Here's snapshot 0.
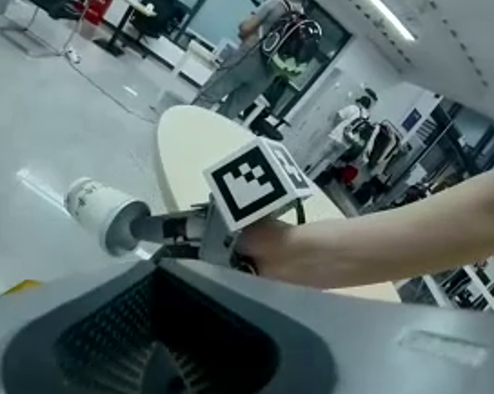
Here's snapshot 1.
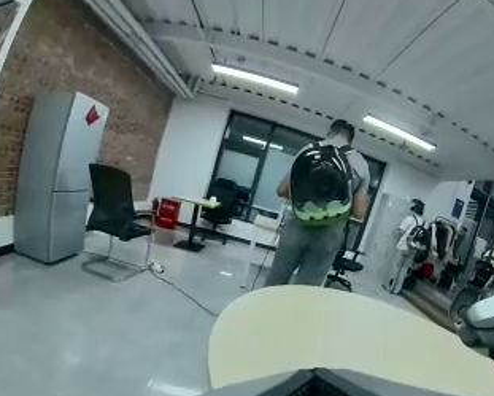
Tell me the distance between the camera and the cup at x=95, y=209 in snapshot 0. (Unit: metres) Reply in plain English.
I'd say 0.29 m.
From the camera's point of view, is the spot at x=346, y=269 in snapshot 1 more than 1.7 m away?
yes
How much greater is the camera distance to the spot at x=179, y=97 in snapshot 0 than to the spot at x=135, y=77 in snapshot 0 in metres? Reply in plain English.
I'd say 0.57 m.
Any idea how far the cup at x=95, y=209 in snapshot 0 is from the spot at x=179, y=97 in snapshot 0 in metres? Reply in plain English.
Around 3.55 m.
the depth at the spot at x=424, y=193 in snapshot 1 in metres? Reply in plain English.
It's 4.53 m away.
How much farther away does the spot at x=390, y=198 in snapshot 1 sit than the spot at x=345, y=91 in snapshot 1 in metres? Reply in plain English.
0.70 m more distance.
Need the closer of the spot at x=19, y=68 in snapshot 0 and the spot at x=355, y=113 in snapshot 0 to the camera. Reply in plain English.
Should be the spot at x=19, y=68 in snapshot 0.
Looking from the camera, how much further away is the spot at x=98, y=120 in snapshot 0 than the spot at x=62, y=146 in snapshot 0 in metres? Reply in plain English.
About 0.44 m further away.
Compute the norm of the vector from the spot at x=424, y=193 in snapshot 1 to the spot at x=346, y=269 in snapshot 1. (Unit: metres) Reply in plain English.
Best guess: 3.12 m.
